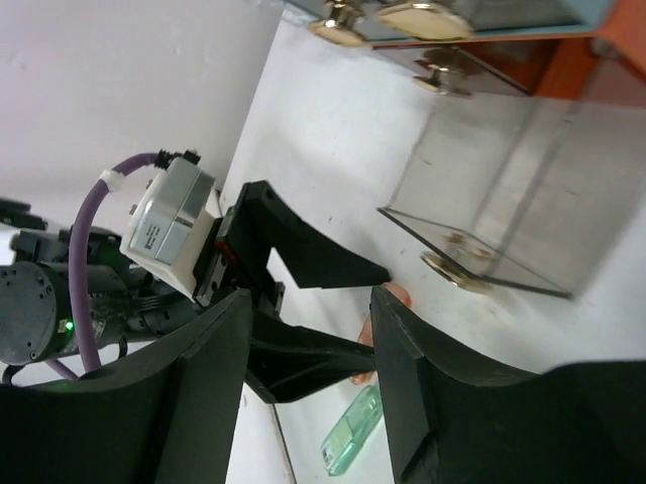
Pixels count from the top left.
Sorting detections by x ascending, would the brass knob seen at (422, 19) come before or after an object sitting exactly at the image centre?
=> after
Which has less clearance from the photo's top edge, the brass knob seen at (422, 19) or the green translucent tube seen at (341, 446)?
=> the brass knob
